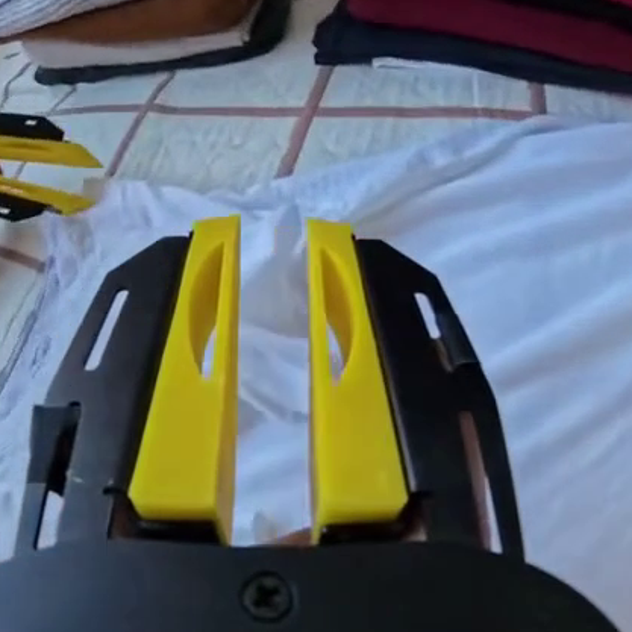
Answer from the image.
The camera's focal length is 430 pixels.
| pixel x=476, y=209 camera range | 26.3 cm |
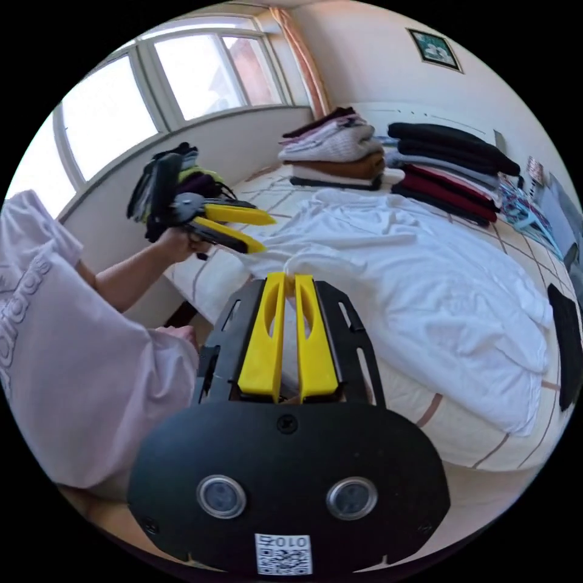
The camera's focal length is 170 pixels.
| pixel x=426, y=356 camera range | 17.8 cm |
